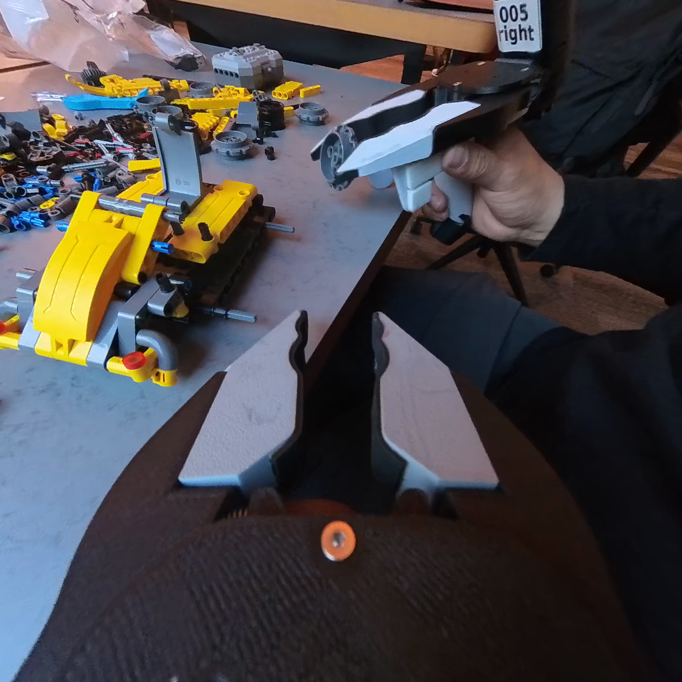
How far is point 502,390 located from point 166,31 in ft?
2.28

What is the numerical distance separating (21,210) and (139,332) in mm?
184

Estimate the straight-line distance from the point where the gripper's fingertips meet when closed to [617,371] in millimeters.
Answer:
160

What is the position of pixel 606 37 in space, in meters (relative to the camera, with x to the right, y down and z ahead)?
(0.579, -0.662, 0.624)

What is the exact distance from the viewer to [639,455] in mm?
125

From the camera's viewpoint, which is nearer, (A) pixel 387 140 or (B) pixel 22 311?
(B) pixel 22 311

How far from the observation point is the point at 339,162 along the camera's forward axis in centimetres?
20.4

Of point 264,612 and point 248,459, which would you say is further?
point 248,459

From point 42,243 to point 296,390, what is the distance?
22.6cm

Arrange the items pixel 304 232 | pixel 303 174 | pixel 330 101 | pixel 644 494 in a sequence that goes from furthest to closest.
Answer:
pixel 330 101, pixel 303 174, pixel 304 232, pixel 644 494

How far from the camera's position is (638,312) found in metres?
1.16

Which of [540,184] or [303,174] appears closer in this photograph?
[540,184]

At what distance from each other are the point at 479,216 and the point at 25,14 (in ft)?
1.70

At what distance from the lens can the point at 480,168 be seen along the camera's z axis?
21.0cm

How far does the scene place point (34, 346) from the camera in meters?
0.12

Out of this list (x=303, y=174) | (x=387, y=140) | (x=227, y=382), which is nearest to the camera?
(x=227, y=382)

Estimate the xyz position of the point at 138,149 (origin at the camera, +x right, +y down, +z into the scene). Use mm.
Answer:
(-190, -179, 268)

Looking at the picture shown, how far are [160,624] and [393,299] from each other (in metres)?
0.30

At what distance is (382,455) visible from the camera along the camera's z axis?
0.236 ft

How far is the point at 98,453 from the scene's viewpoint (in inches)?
4.63

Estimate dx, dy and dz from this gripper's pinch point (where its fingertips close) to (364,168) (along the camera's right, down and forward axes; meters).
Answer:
(0.016, -0.097, 0.034)

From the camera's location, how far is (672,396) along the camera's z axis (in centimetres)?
13.1

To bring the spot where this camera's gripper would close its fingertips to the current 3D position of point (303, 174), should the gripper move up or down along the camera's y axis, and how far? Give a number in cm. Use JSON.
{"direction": "up", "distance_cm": 14.3}

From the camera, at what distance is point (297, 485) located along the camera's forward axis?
0.467 ft

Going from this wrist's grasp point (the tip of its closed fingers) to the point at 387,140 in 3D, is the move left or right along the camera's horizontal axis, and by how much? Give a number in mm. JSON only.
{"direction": "right", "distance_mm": 30}

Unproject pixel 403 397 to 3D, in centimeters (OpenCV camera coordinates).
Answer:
(1.8, 1.7, 8.4)

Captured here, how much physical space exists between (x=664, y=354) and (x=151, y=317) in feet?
0.84
